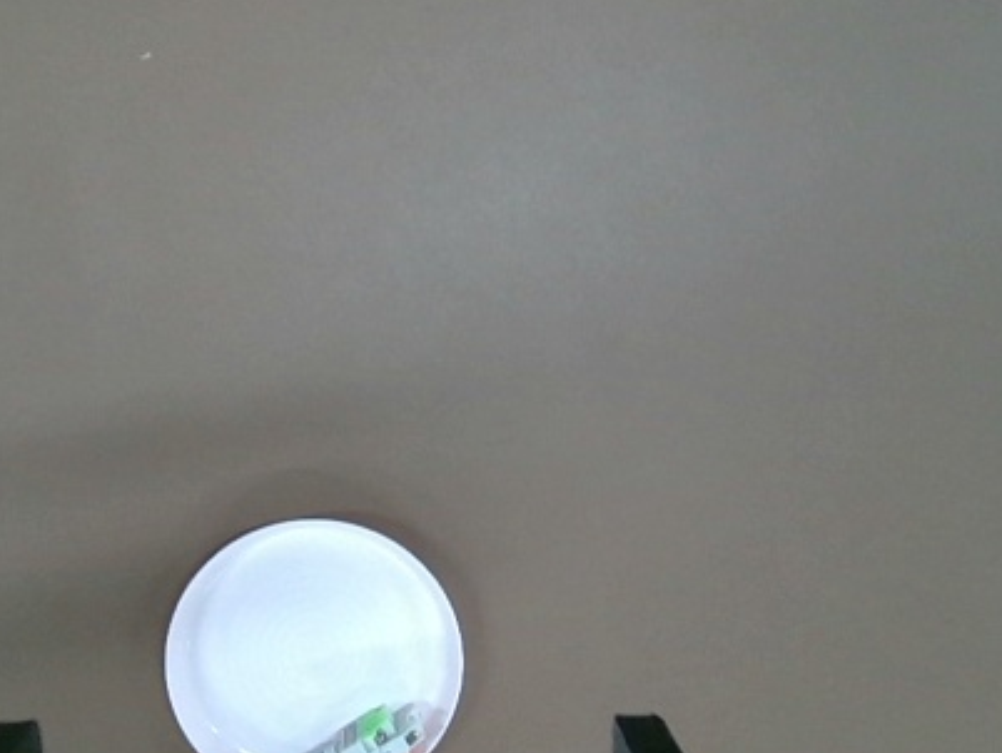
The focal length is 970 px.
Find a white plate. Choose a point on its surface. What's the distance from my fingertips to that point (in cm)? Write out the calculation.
Where the fingertips would meet: at (328, 736), depth ≈ 16.4 cm
White plate: at (312, 624), depth ≈ 60.6 cm
Ahead = object depth - fingertip depth = 60.6 - 16.4 = 44.2 cm
Right of the fingertips ≈ -3.9 cm
Down from the fingertips ≈ 9.0 cm
Straight-line distance = √(ahead² + right² + down²) = √(44.2² + (-3.9)² + 9.0²) = 45.3 cm
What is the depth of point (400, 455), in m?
0.603
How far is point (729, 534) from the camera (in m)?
0.614
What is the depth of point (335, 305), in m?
0.593
